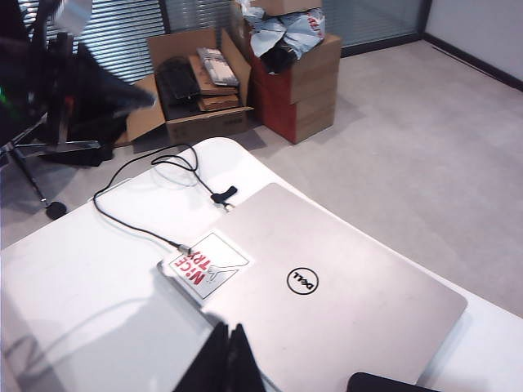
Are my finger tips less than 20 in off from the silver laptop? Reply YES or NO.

YES

